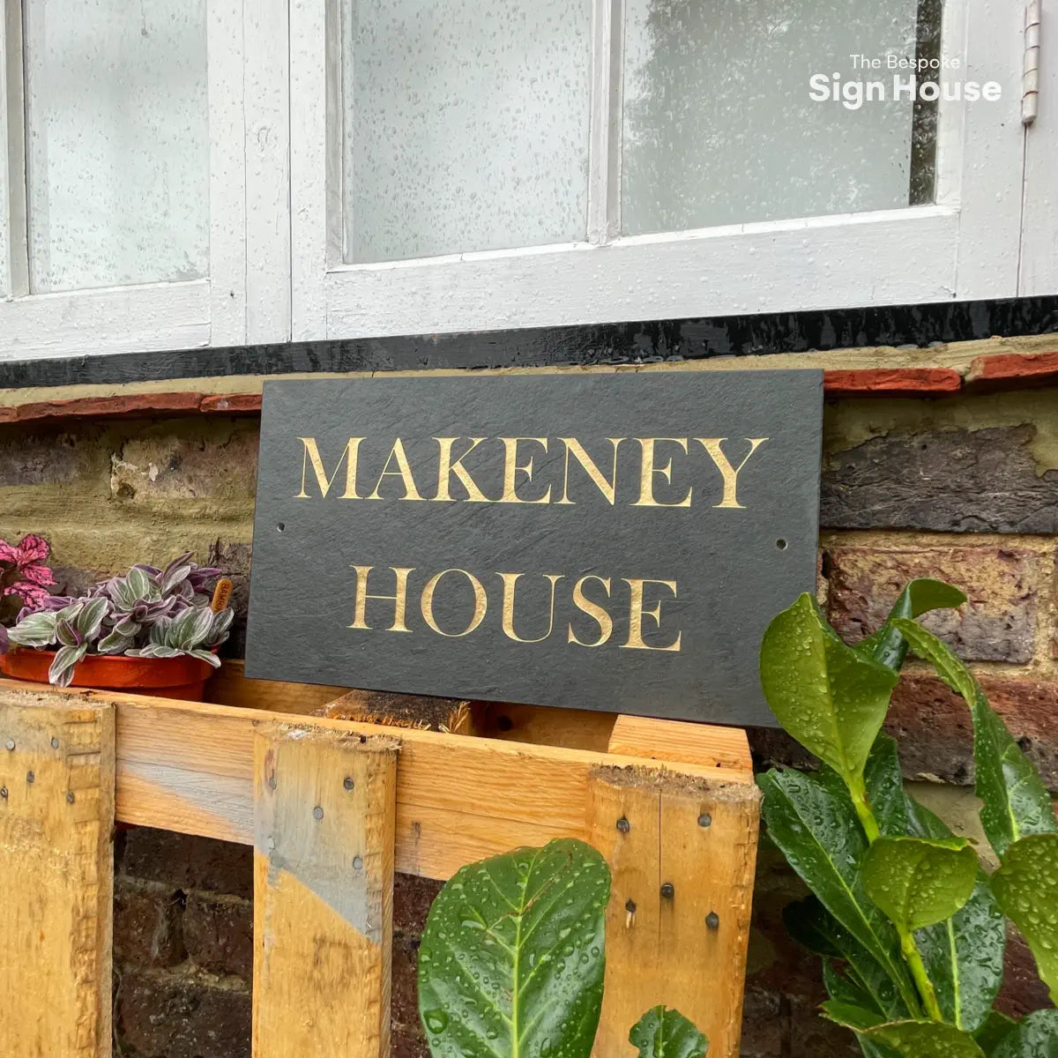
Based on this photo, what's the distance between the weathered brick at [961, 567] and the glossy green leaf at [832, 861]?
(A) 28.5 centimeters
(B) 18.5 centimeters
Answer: A
